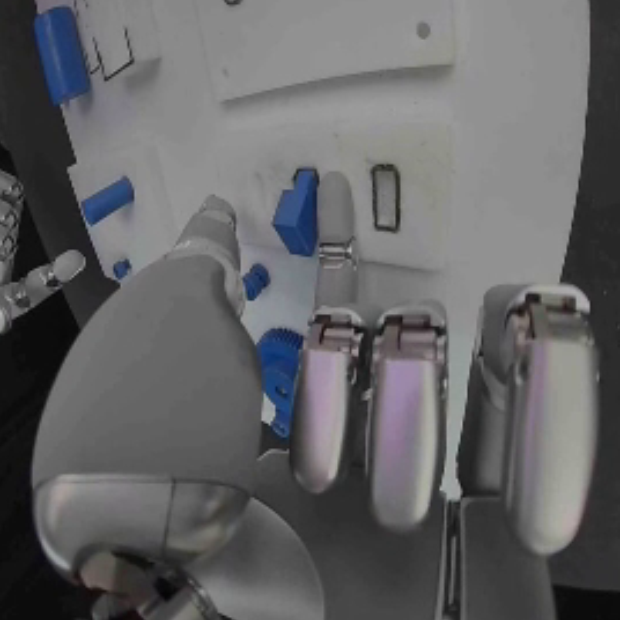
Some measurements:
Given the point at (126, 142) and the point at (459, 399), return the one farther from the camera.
point at (126, 142)
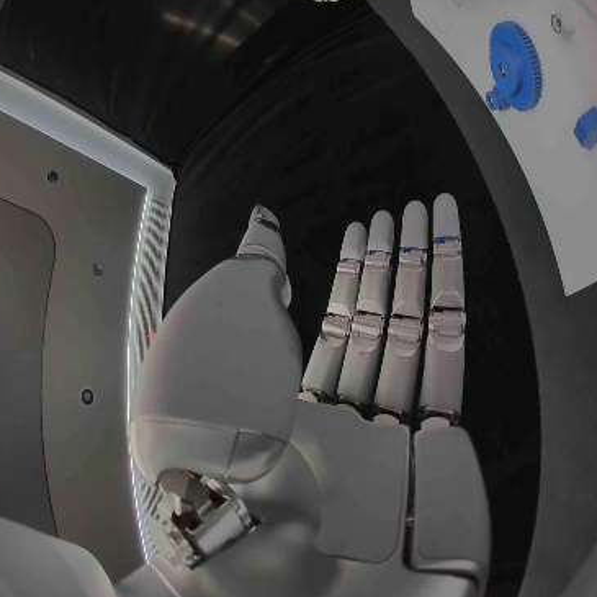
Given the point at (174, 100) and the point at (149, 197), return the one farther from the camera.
point at (149, 197)
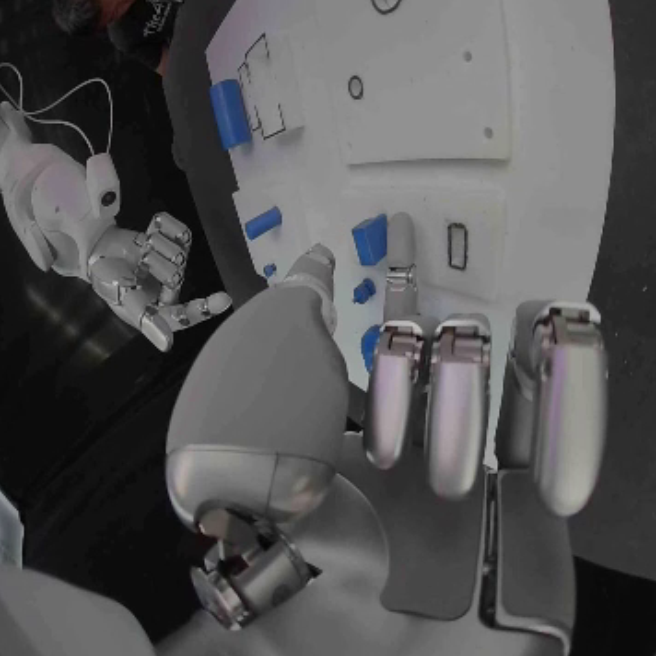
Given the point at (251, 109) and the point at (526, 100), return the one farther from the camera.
point at (251, 109)
